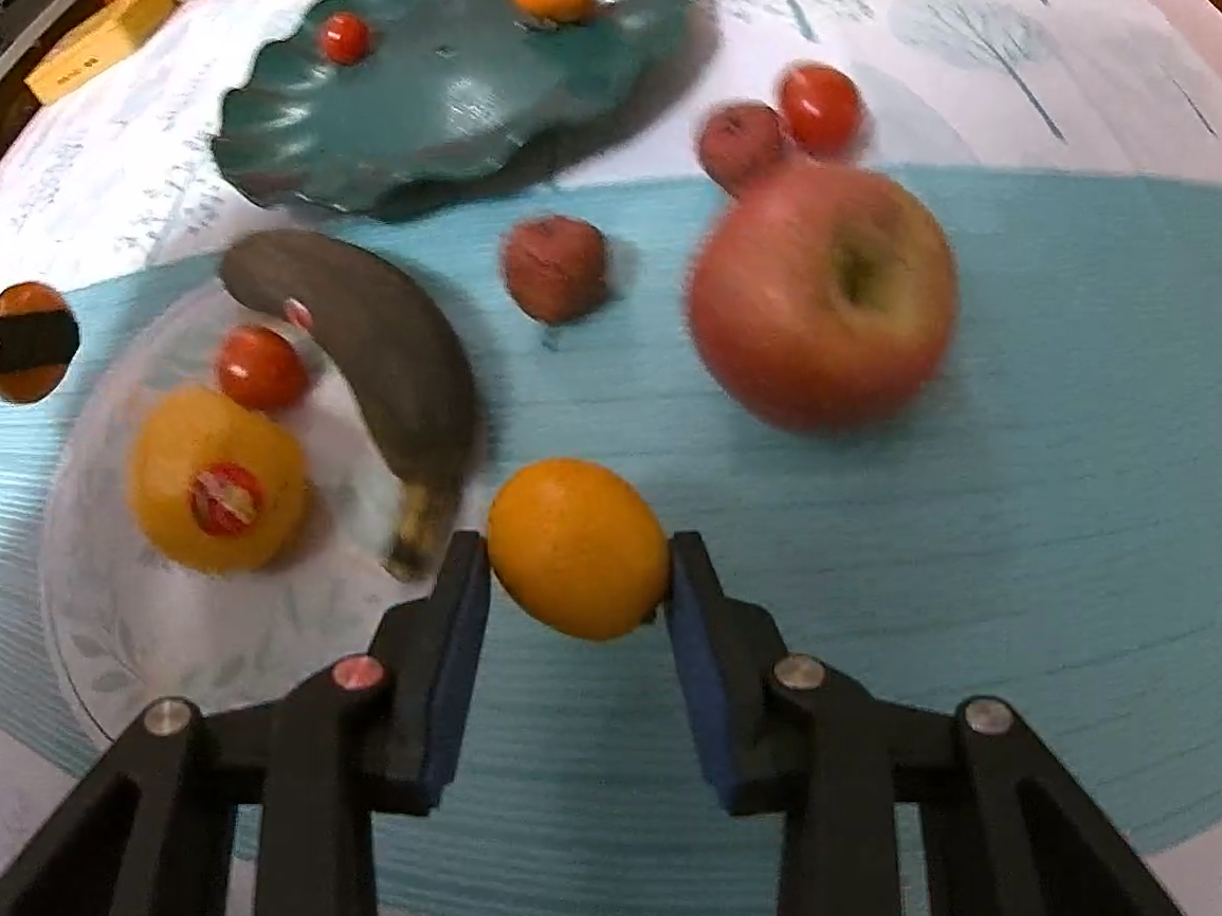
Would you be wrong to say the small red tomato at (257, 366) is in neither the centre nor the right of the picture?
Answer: No
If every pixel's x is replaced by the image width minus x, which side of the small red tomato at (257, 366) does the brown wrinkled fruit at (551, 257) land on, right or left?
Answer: Left
